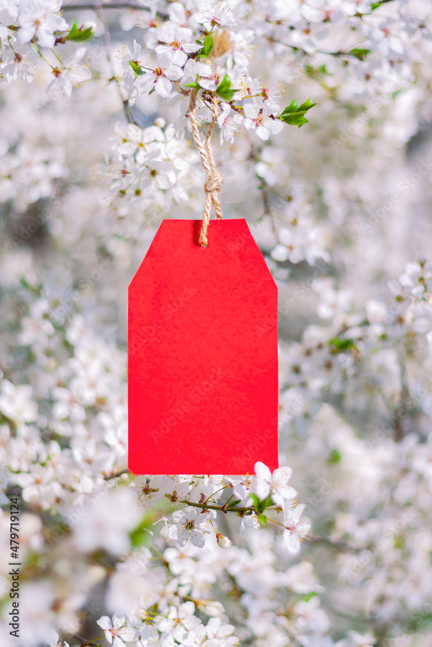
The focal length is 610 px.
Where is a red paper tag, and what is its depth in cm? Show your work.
Pixel: (202, 353)
Edges: (200, 223), (200, 473)
Apparent size = 473 − 223 = 250 px
Actual size ≈ 10.5 cm
Distance = focal length × actual size ÷ apparent size = 610 × 10.5 ÷ 250 = 25.6 cm
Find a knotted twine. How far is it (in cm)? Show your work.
Pixel: (207, 165)
Edges: (194, 88), (206, 246)
Apparent size = √((206 − 194)² + (246 − 88)²) = 158 px
Actual size ≈ 6.6 cm
Distance = focal length × actual size ÷ apparent size = 610 × 6.6 ÷ 158 = 25.5 cm
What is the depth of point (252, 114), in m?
0.268
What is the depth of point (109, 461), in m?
0.346
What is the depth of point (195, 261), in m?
0.257
